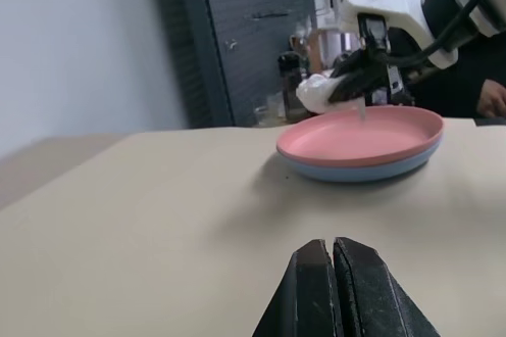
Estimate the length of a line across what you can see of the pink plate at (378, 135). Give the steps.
True size ≈ 19.4 cm
Endpoints: (278, 148), (442, 127)
Size in the image = √((442 − 278)² + (148 − 127)²) = 165 px
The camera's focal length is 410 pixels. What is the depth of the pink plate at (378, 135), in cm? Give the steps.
Depth = focal length × true size ÷ size in the image = 410 × 19.4 ÷ 165 = 48.2 cm
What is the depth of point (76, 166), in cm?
61.8
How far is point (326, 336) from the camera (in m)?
0.063
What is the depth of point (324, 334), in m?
0.064
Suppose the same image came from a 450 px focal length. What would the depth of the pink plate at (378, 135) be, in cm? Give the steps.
Depth = focal length × true size ÷ size in the image = 450 × 19.4 ÷ 165 = 52.9 cm
